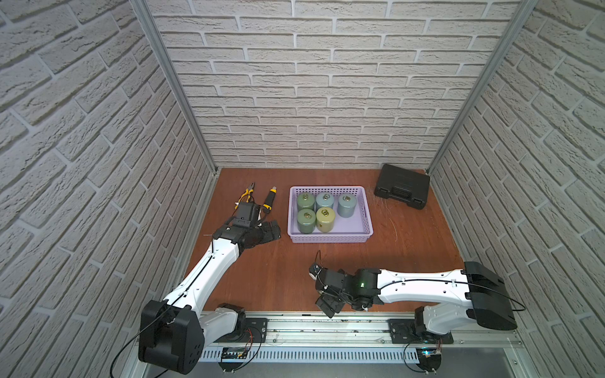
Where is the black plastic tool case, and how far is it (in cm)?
(411, 187), 108.6 cm
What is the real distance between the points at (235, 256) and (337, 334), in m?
0.46
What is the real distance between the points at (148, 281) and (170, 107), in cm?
64.8
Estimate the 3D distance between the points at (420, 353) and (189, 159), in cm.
115.9
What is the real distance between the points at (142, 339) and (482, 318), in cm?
61.6
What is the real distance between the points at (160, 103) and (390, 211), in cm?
103.4
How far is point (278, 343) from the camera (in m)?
0.73
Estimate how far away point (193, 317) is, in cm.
39.6
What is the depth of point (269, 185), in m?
1.15
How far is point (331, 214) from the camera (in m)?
0.94
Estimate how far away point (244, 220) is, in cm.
63.9
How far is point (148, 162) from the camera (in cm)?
76.1
